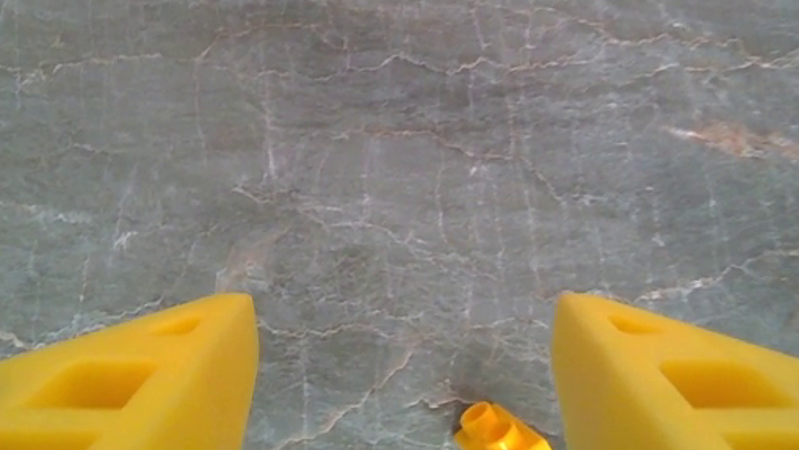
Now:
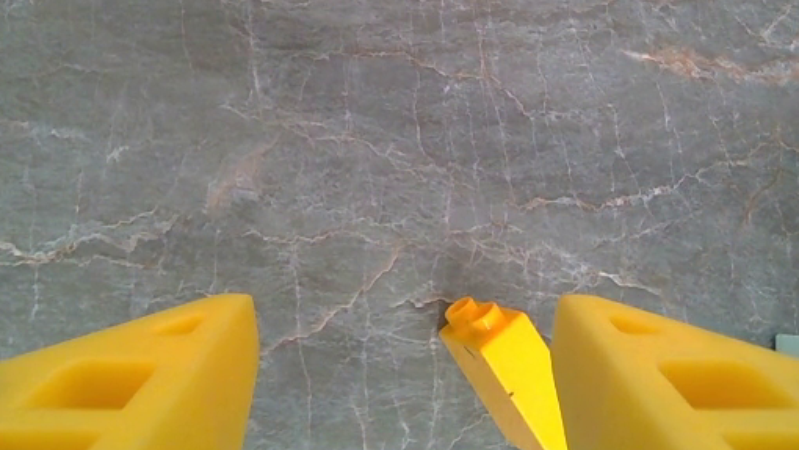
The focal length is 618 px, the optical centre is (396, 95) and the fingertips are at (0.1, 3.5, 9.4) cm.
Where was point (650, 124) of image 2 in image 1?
[694, 209]
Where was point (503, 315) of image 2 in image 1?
[522, 439]
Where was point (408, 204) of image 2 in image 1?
[426, 296]
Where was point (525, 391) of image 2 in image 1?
out of view
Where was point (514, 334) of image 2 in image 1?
out of view
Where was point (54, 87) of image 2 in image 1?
[62, 168]
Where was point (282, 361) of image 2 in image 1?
out of view
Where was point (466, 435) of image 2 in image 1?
out of view
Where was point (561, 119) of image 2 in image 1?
[596, 204]
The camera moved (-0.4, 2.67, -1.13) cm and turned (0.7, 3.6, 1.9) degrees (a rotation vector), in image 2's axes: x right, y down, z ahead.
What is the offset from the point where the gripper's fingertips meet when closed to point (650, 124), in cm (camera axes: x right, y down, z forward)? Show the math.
Match in image 1: (694, 209)
Lens distortion: small
Without the rotation = (694, 209) rotated by (-0.7, -3.6, -1.9) degrees = (652, 204)
Disparity in y = 204 - 124 = 80 px
Pixels from centre = 204 - 95 = 109 px
Depth = (focal length · move down - pixels from centre · move ahead) / disparity = (618 · 2.67 - 109 · (-1.13)) / 80 = (1650.06 - (-123.17)) / 80 = 1773.23 / 80 = 22.2 cm
Right of the camera = (x - centre x) · depth / focal length = (650 - 396) · 22.2 / 618 = 9.1 cm
Down from the camera = (y - centre y) · depth / focal length = (124 - 95) · 22.2 / 618 = 1.0 cm
Offset = (right, down, depth) - fingertips = (9.1, 1.0, 22.2) - (0.1, 3.5, 9.4) = (9.0, -2.5, 12.8) cm
If I closed now, would that point be between the fingertips? no
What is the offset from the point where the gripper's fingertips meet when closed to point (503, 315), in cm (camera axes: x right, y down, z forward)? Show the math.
Match in image 1: (522, 439)
Lens distortion: small
Without the rotation = (522, 439) rotated by (-0.7, -3.6, -1.9) degrees = (494, 441)
Disparity in y = 441 - 315 = 126 px
Pixels from centre = 441 - 95 = 346 px
Depth = (focal length · move down - pixels from centre · move ahead) / disparity = (618 · 2.67 - 346 · (-1.13)) / 126 = (1650.06 - (-390.98)) / 126 = 2041.04 / 126 = 16.2 cm
Right of the camera = (x - centre x) · depth / focal length = (503 - 396) · 16.2 / 618 = 2.8 cm
Down from the camera = (y - centre y) · depth / focal length = (315 - 95) · 16.2 / 618 = 5.8 cm
Offset = (right, down, depth) - fingertips = (2.8, 5.8, 16.2) - (0.1, 3.5, 9.4) = (2.7, 2.3, 6.8) cm
If I closed now, would that point be between the fingertips? no
